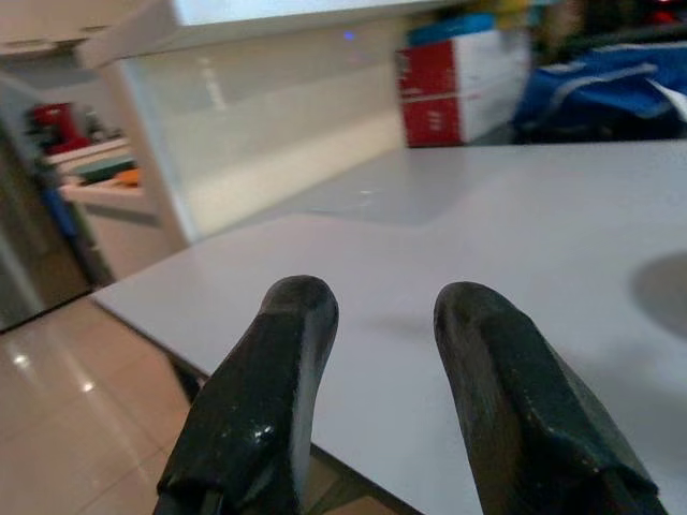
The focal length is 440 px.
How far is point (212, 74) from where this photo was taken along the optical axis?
645 millimetres

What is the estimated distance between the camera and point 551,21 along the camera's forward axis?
103.7 cm

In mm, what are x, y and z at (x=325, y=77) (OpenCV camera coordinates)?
(-40, -333, 807)

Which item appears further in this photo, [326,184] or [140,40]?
[326,184]

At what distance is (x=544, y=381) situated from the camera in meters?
0.063

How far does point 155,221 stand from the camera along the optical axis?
71.5 centimetres

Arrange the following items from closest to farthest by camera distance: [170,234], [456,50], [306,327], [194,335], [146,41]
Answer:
[306,327]
[194,335]
[146,41]
[170,234]
[456,50]

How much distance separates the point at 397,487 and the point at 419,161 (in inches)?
26.40

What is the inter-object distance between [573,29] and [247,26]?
3.017 ft

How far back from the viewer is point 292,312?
7.9 centimetres

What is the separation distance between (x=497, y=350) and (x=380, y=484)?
0.199 meters

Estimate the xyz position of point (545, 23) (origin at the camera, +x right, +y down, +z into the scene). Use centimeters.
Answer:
(47.8, -56.5, 104.3)

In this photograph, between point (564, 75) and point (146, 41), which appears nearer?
point (146, 41)

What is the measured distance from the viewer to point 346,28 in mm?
818

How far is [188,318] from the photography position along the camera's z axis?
1.466 feet

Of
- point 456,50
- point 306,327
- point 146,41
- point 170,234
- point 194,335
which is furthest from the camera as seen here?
point 456,50

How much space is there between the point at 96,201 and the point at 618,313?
3.077 ft

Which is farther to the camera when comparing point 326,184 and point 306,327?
point 326,184

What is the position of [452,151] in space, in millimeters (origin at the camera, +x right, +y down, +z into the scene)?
(200, -201, 831)

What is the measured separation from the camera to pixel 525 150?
0.751m

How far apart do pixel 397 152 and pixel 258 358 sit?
2.898 feet

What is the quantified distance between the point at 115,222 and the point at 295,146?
420 millimetres

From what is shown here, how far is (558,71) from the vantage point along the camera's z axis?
2.609 ft
